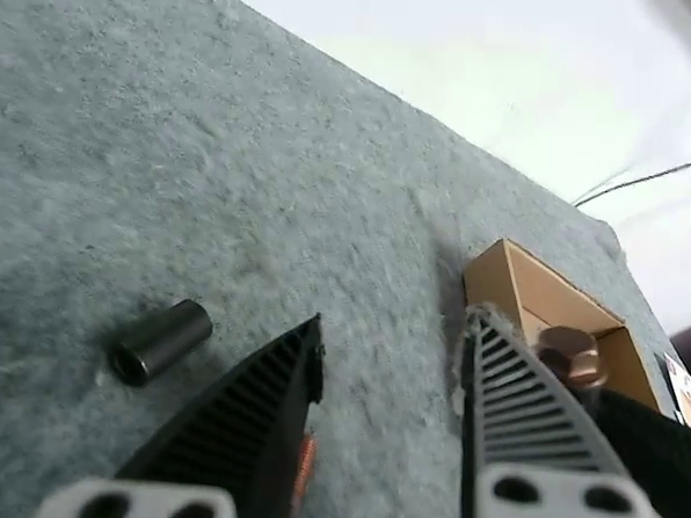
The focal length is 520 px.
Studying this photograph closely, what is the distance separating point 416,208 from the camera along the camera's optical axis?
14.78 inches

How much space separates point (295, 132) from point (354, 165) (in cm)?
4.8

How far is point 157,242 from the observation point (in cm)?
21.5

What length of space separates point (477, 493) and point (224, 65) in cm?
30.2

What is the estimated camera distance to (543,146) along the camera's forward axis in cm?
56.5

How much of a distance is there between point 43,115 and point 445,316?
23.3 centimetres

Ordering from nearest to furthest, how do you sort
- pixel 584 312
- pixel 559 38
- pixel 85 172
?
1. pixel 85 172
2. pixel 584 312
3. pixel 559 38

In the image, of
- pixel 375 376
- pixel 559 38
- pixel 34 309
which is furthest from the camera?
pixel 559 38

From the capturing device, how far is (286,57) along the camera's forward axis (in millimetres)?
374

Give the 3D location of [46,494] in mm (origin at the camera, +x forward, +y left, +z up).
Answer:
(146, 83, -65)

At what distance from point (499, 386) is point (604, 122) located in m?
0.546

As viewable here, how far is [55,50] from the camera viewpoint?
23.8 cm

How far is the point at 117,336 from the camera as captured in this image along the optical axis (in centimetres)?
18.3

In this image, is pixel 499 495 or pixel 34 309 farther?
pixel 34 309

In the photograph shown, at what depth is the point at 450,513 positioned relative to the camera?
235 millimetres

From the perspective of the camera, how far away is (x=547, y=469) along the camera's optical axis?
0.244ft

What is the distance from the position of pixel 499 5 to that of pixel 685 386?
42.2 cm

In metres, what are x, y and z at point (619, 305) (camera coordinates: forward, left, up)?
(0.549, -0.290, -0.049)

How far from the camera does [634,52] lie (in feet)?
1.602

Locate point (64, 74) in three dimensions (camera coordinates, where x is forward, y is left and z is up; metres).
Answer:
(0.233, 0.124, 0.081)

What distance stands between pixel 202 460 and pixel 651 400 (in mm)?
371

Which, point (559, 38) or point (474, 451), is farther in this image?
point (559, 38)
